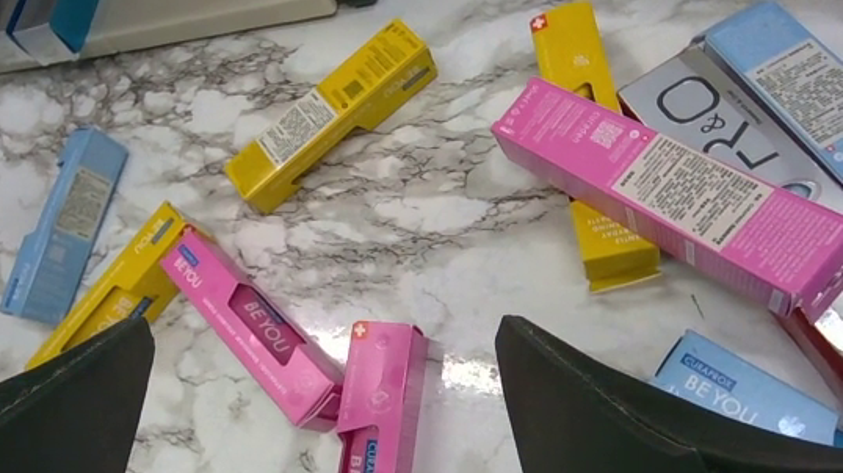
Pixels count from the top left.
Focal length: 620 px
<question>If the image were rotated 180 degrees, which side would the light blue carton seen at [54, 254] be on, right or left?</question>
<answer>right</answer>
<question>Starting at the middle of the photo, does the path to the light blue carton seen at [54, 254] head towards or away from the left border?</question>
<answer>towards</answer>
